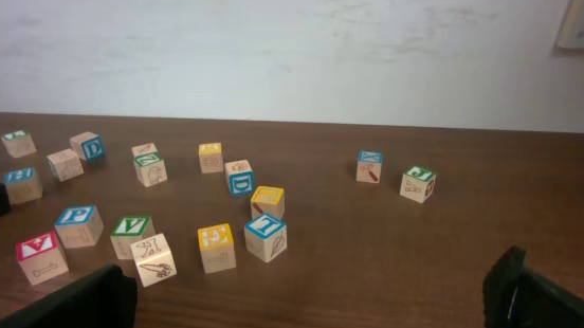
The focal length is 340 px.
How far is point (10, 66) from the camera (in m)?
0.658
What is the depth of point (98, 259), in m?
0.342
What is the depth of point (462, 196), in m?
0.434
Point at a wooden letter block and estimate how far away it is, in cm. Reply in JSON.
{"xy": [40, 256], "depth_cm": 31.0}
